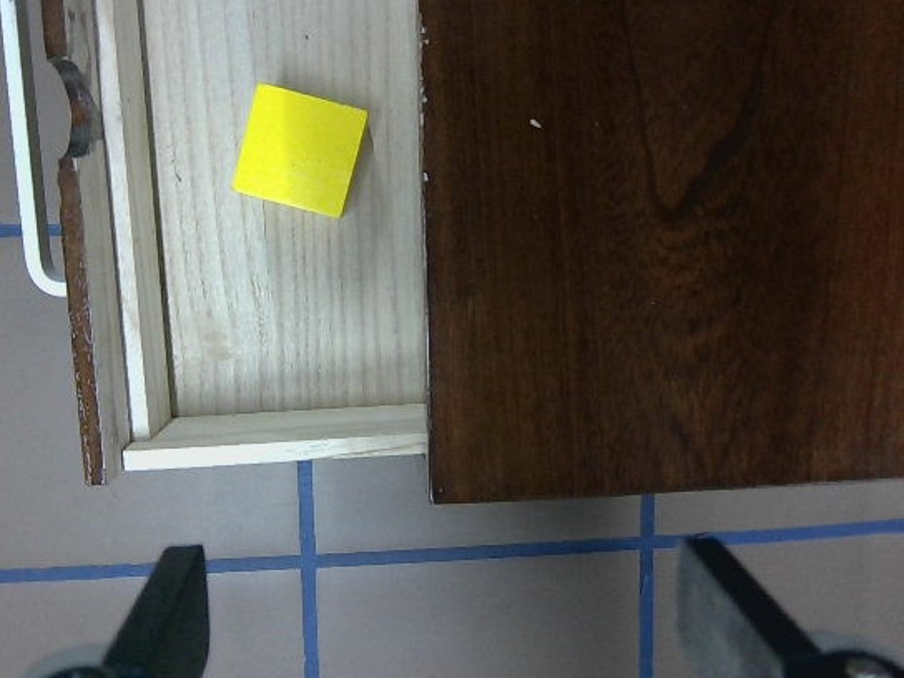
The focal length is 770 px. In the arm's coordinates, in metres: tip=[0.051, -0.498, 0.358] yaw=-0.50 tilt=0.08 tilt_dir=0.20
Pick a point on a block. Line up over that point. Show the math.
Block: pixel (299, 150)
Spot straight below the gripper: (377, 363)
Error right in the picture: about -0.035 m
Error up in the picture: about 0.105 m
Picture right, in the arm's axes = (cos(yaw), sin(yaw)) = (cos(-0.50), sin(-0.50)) = (0.878, -0.479)
Picture up, in the arm's axes = (-sin(yaw), cos(yaw)) = (0.479, 0.878)
Move = error right * picture right + error up * picture up = -0.035 * (0.878, -0.479) + 0.105 * (0.479, 0.878) = (0.020, 0.109) m
Goal = tip + move = (0.051, -0.498) + (0.020, 0.109) = (0.071, -0.389) m
Length of the move = sqrt(0.020^2 + 0.109^2) = 0.111 m
Already lined up (within 0.02 m)? 0.111 >= 0.02, so no
